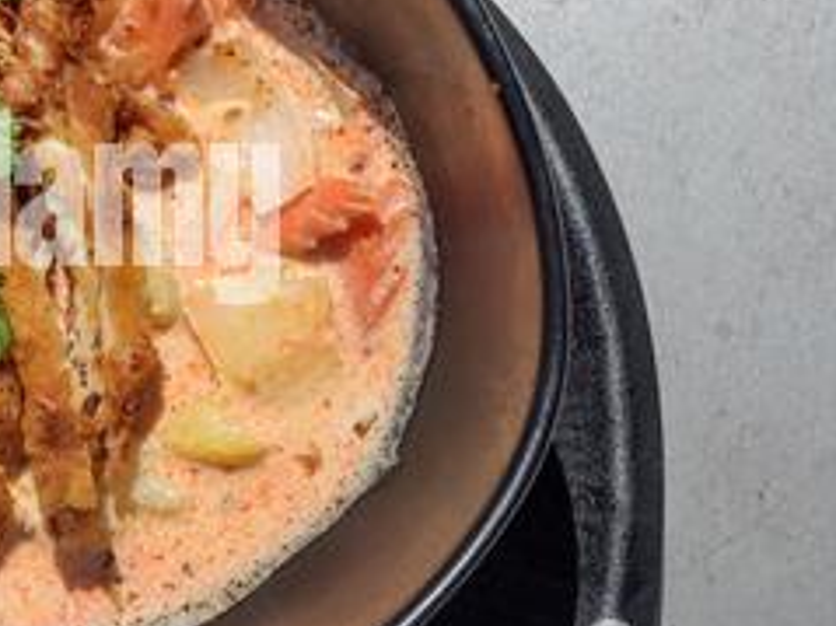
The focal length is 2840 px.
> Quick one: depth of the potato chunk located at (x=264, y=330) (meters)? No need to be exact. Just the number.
0.52
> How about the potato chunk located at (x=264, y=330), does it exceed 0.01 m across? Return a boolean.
true
